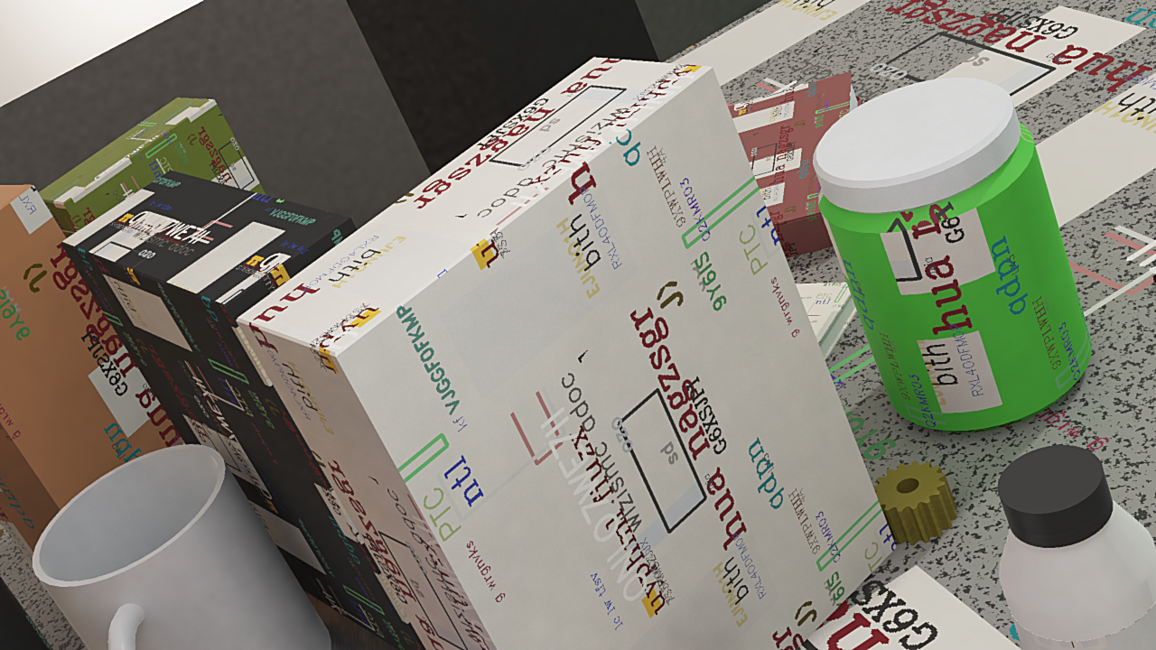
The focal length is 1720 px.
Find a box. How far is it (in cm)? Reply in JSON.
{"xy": [582, 387], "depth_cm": 54.2}
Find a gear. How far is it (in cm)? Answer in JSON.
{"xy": [916, 502], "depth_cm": 64.3}
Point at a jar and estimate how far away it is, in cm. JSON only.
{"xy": [953, 255], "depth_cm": 64.2}
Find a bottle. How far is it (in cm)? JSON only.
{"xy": [1074, 556], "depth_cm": 48.5}
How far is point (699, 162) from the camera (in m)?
0.556
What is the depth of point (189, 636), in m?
0.678
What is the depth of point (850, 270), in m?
0.674
